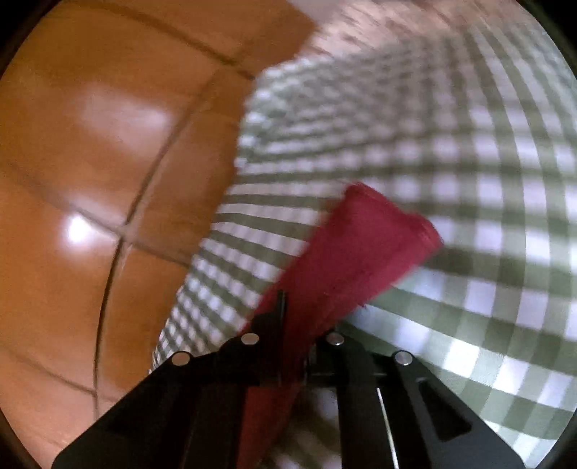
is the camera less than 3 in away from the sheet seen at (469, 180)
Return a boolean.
false

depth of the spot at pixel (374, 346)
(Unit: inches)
4.4 in, roughly.

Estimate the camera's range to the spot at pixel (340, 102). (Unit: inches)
8.6 in or so.

